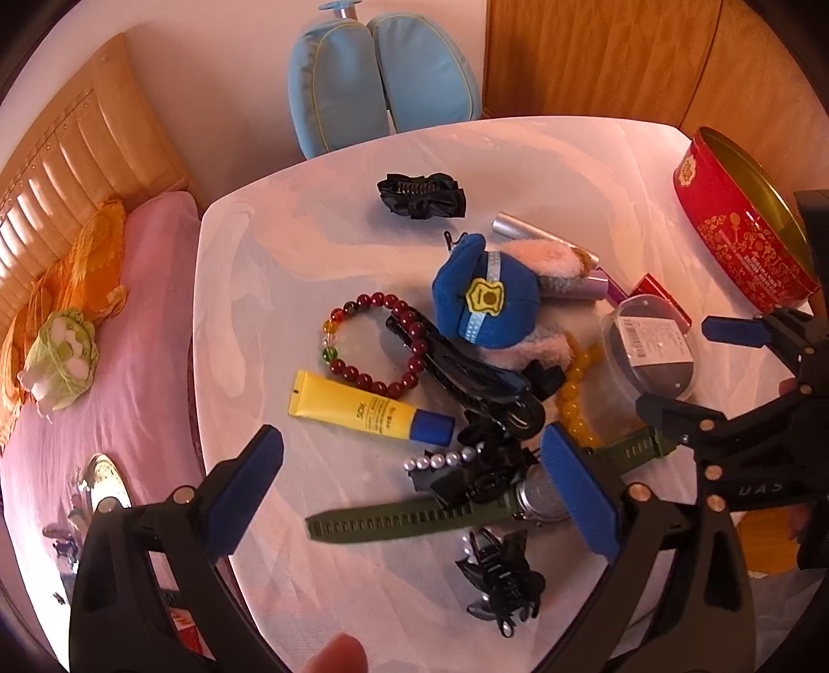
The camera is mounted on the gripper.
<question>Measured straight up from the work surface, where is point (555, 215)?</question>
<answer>0.0 centimeters</answer>
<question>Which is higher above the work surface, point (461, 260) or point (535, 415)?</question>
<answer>point (461, 260)</answer>
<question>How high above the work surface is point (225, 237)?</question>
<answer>0.0 centimeters</answer>
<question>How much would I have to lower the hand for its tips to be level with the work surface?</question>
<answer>5.2 centimeters</answer>
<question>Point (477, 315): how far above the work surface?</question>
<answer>4.1 centimeters</answer>
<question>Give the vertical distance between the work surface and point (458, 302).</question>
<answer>4.5 centimeters</answer>
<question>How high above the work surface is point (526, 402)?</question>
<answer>3.8 centimeters</answer>
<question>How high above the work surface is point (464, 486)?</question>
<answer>3.0 centimeters</answer>
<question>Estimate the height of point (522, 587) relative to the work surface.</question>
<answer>3.1 centimeters</answer>
